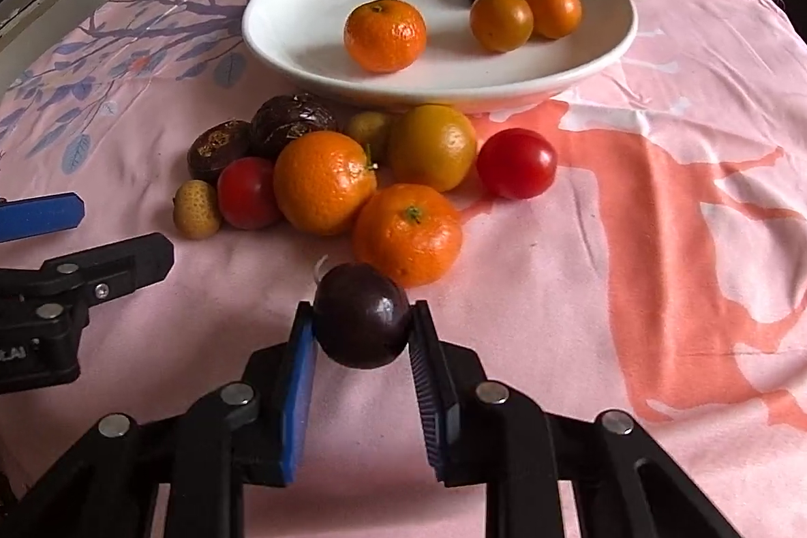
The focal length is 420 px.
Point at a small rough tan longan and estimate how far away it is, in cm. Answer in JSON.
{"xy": [199, 220], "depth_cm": 17.1}
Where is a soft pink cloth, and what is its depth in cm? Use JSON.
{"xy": [710, 269], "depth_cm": 12.8}
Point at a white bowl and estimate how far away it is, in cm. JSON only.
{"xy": [294, 23], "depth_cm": 27.1}
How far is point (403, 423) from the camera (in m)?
0.122
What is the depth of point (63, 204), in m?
0.175
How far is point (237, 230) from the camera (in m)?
0.183
